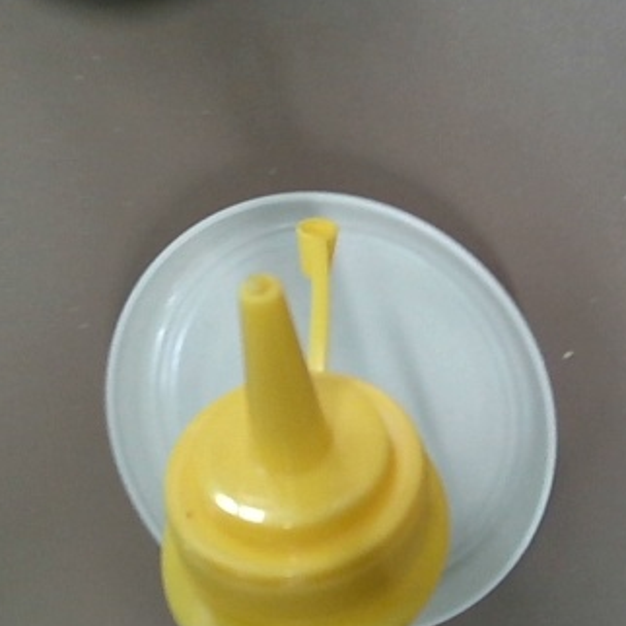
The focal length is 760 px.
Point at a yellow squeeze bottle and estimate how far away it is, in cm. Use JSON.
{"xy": [306, 502], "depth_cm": 9.9}
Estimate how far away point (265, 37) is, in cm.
31.8
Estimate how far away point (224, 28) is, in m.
0.32
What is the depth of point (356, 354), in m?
0.33
